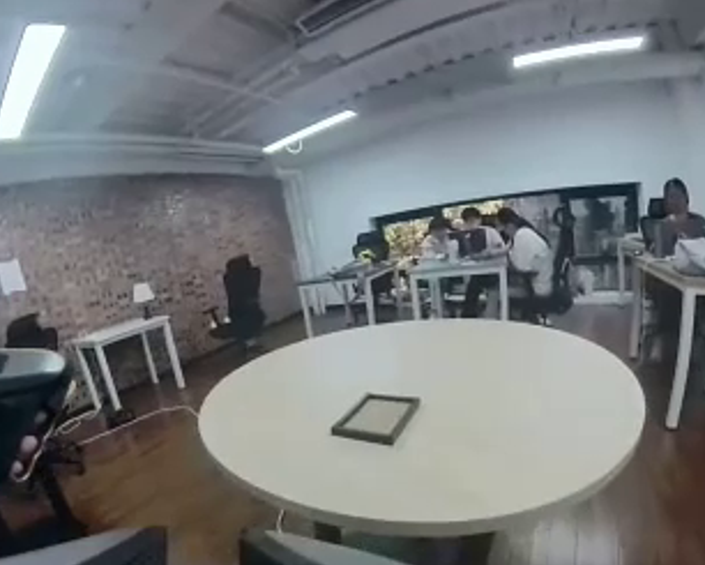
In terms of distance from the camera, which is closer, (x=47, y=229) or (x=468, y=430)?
(x=468, y=430)

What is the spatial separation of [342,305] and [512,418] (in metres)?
4.48

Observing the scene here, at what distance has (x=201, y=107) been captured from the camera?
2.91m

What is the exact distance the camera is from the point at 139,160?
2.88 m

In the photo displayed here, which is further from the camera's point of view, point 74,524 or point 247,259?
point 247,259

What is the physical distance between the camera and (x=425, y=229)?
4285mm

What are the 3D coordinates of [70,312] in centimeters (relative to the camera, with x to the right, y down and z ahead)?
(-210.2, 12.6, 208.8)

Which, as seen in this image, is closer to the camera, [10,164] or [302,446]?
[302,446]

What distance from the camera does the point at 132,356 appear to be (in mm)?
2547

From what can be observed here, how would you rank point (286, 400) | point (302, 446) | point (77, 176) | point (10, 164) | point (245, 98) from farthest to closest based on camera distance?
1. point (245, 98)
2. point (77, 176)
3. point (10, 164)
4. point (286, 400)
5. point (302, 446)

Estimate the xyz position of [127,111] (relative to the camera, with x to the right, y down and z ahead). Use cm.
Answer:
(-167.9, -152.4, 246.0)

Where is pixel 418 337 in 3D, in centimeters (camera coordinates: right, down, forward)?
(17.6, 14.1, 97.2)

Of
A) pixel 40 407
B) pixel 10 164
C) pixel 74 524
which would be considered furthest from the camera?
pixel 10 164

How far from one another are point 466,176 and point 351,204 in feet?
4.54

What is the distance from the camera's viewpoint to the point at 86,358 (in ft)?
6.99

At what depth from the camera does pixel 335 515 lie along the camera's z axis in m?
0.32

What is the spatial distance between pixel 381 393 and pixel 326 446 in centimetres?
19.6

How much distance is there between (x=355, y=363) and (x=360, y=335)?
0.23 meters

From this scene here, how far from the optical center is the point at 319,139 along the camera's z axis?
176.24 inches

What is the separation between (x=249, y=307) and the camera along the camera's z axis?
10.109 ft

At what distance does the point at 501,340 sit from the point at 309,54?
2324mm

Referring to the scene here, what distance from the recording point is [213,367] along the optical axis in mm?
2873

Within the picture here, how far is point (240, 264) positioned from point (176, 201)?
948 mm
